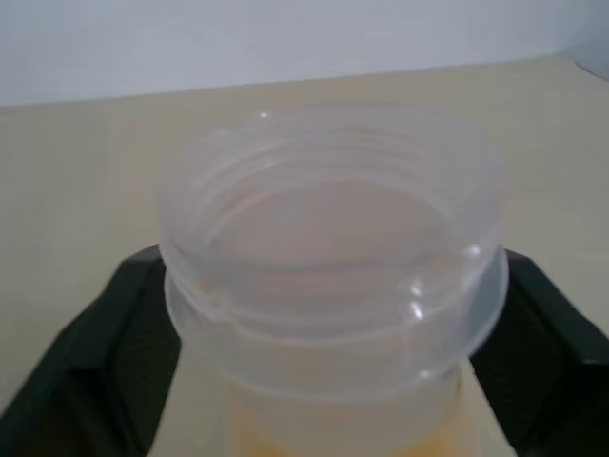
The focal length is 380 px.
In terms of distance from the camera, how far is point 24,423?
0.06m

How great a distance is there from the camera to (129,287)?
0.07 metres

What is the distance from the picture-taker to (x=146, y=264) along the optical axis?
0.07 m

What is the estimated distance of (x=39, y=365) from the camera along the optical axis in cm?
7.4

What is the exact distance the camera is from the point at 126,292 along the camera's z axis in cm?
6.6

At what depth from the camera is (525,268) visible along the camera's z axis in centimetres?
7.5
